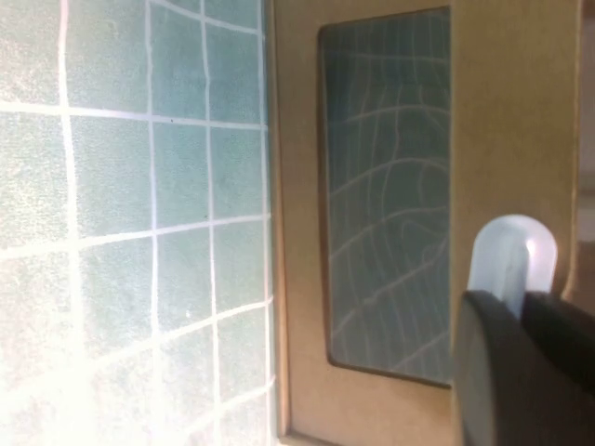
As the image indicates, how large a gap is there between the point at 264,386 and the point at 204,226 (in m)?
0.10

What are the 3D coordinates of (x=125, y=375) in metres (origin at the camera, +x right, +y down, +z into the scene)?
(-0.066, 0.060, 0.229)

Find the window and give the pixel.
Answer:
[386, 186]

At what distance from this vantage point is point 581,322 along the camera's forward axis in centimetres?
9.3

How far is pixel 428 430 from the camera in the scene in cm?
26.2

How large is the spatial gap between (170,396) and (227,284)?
0.199 feet

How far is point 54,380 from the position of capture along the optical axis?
20.1 cm

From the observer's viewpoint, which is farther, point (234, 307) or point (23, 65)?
point (234, 307)

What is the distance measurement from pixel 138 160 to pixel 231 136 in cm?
6.4

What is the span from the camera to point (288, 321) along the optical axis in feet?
1.02

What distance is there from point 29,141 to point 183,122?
77mm

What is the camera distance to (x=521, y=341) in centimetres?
8.1

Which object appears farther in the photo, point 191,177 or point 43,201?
point 191,177

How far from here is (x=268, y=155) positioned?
312 millimetres

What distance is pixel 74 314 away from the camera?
20.8 centimetres

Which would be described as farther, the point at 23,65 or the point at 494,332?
the point at 23,65

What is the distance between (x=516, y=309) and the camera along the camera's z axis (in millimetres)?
106

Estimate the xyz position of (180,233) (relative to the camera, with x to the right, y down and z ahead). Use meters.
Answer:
(-0.050, 0.002, 0.255)
